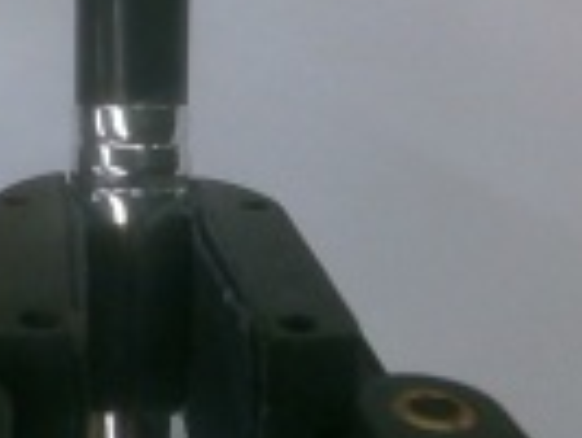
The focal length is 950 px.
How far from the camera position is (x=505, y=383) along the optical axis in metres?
0.195

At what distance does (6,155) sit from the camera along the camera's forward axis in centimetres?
21.1

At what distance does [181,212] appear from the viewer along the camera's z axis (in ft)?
0.282

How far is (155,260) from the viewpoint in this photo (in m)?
0.086

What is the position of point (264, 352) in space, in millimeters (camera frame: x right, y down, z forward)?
(-2, 10, 70)

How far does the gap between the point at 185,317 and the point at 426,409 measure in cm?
2.5

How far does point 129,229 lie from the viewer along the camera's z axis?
0.277ft

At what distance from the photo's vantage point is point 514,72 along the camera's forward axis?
0.225 m

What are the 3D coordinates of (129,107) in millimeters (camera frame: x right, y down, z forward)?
(-14, -10, 84)

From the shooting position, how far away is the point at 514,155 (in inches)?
8.50

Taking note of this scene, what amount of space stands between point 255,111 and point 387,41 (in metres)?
0.034

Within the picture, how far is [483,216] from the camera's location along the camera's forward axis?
209 mm

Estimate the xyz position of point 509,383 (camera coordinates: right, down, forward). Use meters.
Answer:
(0.039, 0.031, 0.195)

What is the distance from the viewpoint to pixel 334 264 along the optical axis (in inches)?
8.02
